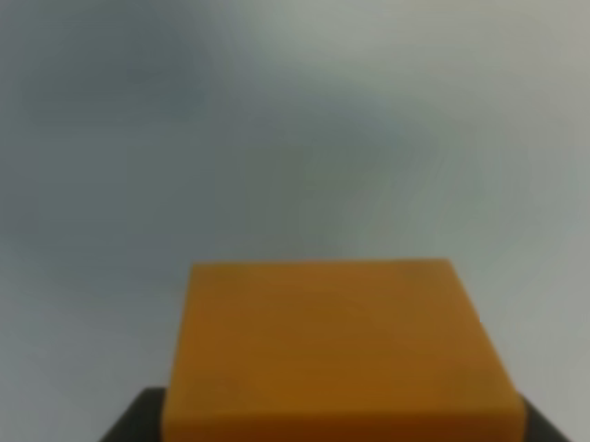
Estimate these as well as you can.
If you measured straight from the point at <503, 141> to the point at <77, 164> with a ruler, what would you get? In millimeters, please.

The point at <77, 164> lies at a distance from the point at <503, 141> of about 98 mm.

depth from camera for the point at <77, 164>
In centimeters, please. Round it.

The depth of the point at <77, 164> is 19 cm.

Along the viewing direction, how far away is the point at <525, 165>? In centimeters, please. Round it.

From the lens, the point at <525, 165> is about 20 cm away.

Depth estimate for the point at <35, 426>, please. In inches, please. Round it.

The range from the camera to the point at <35, 426> is 9 in.

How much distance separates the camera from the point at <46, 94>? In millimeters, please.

The z-distance from the camera to the point at <46, 94> is 185 mm.

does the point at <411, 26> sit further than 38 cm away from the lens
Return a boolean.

False

